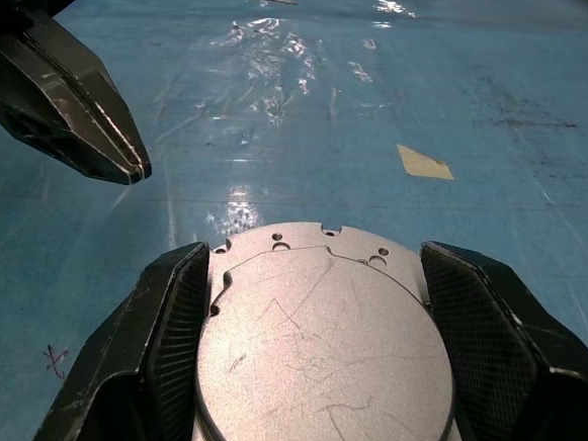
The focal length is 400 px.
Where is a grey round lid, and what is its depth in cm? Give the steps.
Pixel: (322, 356)
Endpoints: (201, 341), (441, 341)
Apparent size = 441 - 201 = 240 px
Physical size ~ 5.0 cm
Depth = focal length * physical size / apparent size = 400 * 5.0 / 240 = 8.3 cm
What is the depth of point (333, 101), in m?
0.261
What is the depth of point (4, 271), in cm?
15.5
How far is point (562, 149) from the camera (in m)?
0.233
